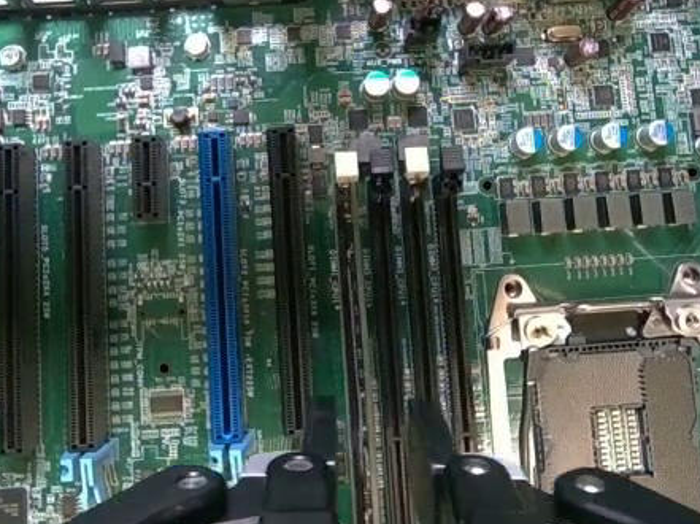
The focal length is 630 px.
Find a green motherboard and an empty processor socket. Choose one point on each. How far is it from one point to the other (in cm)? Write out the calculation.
Green motherboard: at (134, 316), depth ≈ 19.0 cm
Empty processor socket: at (611, 412), depth ≈ 18.7 cm
Offset across the image ≈ 14.8 cm
Depth offset = 19.0 - 18.7 = 0.3 cm
Distance = √(offset across the image² + depth offset²) = √(14.8² + 0.3²) = 14.8 cm
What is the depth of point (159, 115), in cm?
19.7
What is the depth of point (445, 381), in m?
0.187
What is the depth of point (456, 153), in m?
0.179
